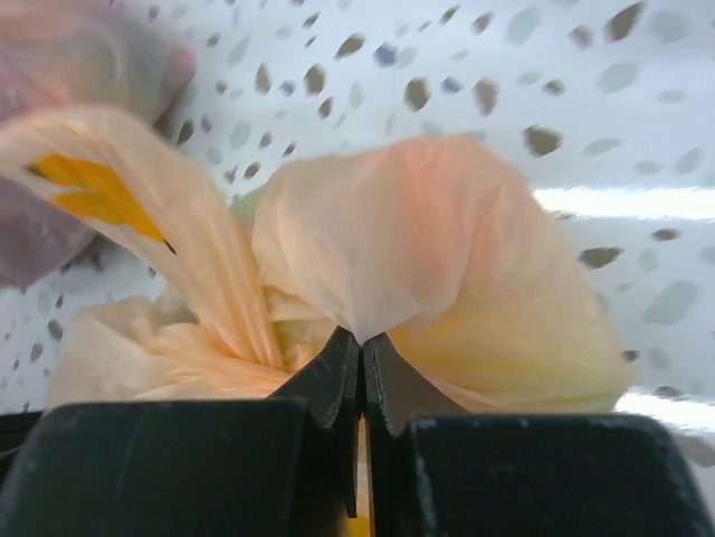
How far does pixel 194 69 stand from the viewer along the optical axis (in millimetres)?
320

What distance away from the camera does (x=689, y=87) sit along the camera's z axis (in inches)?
8.35

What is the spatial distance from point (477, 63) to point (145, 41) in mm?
212

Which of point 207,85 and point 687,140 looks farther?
point 207,85

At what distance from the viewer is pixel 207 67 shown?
31.7 cm

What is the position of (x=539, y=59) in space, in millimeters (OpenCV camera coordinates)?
(94, -117, 237)

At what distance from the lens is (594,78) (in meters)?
0.227

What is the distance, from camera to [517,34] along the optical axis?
0.788ft

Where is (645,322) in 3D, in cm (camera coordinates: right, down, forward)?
(14.2, 2.4, 22.1)

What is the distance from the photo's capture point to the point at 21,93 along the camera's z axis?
0.232 metres

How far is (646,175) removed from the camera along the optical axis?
220mm

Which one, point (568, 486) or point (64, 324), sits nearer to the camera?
point (568, 486)

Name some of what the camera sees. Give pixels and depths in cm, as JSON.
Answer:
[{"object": "knot", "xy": [361, 335], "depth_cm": 12.4}]

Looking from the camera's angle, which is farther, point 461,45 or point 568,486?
point 461,45

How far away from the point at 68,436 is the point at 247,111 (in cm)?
30.7

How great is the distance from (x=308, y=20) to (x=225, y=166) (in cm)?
11.3

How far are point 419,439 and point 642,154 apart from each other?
0.795ft

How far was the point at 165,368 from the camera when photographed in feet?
0.589
